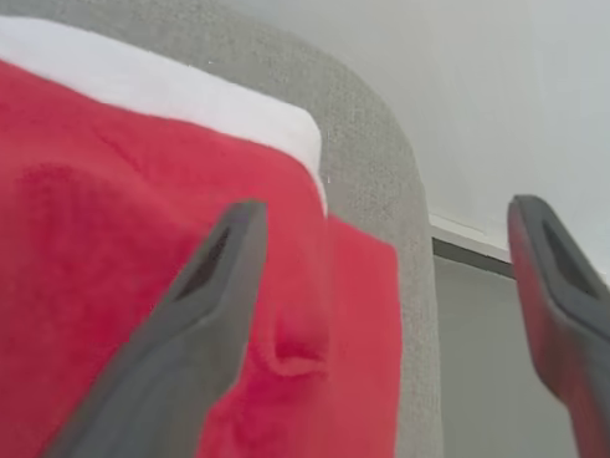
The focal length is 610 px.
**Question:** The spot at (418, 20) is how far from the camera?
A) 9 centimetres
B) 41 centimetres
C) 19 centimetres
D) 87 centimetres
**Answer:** B) 41 centimetres

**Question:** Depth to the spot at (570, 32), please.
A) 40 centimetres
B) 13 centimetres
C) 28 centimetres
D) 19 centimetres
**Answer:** A) 40 centimetres

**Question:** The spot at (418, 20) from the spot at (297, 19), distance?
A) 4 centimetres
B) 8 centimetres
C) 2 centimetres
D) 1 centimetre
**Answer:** B) 8 centimetres

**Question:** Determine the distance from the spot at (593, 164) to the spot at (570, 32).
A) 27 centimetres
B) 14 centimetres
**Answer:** B) 14 centimetres

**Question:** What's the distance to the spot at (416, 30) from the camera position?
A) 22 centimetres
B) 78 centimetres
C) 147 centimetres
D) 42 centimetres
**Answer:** D) 42 centimetres

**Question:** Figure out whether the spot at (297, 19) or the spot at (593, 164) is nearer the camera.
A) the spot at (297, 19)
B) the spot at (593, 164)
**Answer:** A) the spot at (297, 19)

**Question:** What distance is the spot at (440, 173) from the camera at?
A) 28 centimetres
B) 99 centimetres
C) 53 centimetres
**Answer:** C) 53 centimetres

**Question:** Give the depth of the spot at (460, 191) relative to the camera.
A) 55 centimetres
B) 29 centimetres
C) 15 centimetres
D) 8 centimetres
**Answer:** A) 55 centimetres

